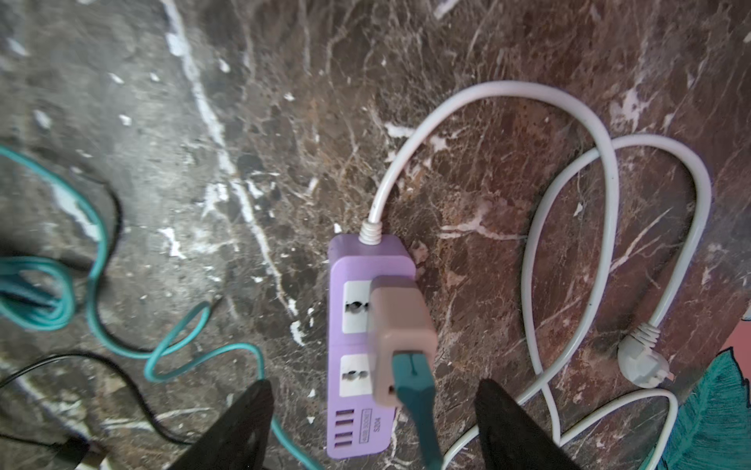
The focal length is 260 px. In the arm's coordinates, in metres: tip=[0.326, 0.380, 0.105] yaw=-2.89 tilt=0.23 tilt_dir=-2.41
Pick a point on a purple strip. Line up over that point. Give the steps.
Purple strip: at (365, 264)
Going straight down, the gripper lands at: (352, 298)
Offset right in the image ≈ 0.007 m
Offset up in the image ≈ 0.020 m
Image right, in the arm's axes = (cos(yaw), sin(yaw)) = (cos(-2.89), sin(-2.89)) = (-0.969, -0.249)
Image up, in the arm's axes = (-sin(yaw), cos(yaw)) = (0.249, -0.969)
Move = offset right × image right + offset up × image up = 0.007 × (-0.969, -0.249) + 0.020 × (0.249, -0.969) = (-0.002, -0.021) m
Target = tip + move = (0.326, 0.380) + (-0.002, -0.021) = (0.324, 0.359) m
Distance to move = √((-0.002)² + (-0.021)²) = 0.021 m
Lined up already (within 0.02 m)? 0.021 ≥ 0.02, so no
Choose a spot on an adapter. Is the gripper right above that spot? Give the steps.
Adapter: at (399, 326)
Going straight down, the gripper lands at: (352, 298)
Offset right in the image ≈ 0.014 m
Offset up in the image ≈ 0.012 m (measured in the arm's xy plane; from this camera angle, the point appears below the landing spot)
Image right, in the arm's axes = (cos(yaw), sin(yaw)) = (cos(-2.89), sin(-2.89)) = (-0.969, -0.249)
Image up, in the arm's axes = (-sin(yaw), cos(yaw)) = (0.249, -0.969)
Move = offset right × image right + offset up × image up = 0.014 × (-0.969, -0.249) + 0.012 × (0.249, -0.969) = (-0.011, -0.015) m
Target = tip + move = (0.326, 0.380) + (-0.011, -0.015) = (0.315, 0.365) m
Distance to move = √((-0.011)² + (-0.015)²) = 0.019 m
Lined up (within 0.02 m)? 0.019 < 0.02, so yes
